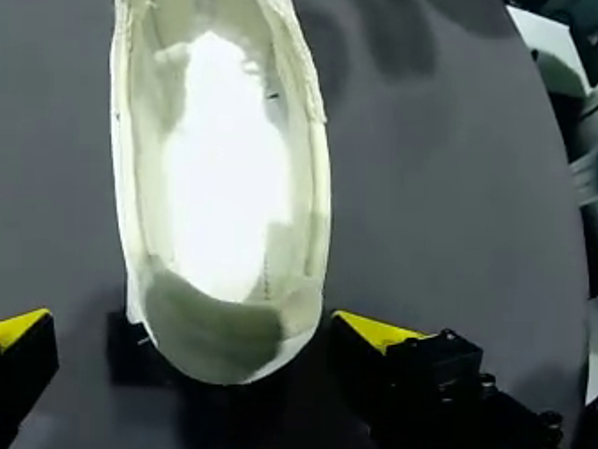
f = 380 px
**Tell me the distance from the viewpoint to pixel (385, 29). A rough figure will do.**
Approximately 26 centimeters.

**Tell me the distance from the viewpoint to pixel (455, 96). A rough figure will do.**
Approximately 26 centimeters.

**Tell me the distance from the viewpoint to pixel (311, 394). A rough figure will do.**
Approximately 20 centimeters.

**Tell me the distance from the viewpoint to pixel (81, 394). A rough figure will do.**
Approximately 17 centimeters.

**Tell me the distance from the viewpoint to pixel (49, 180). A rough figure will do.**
Approximately 19 centimeters.

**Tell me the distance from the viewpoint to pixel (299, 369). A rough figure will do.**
Approximately 20 centimeters.

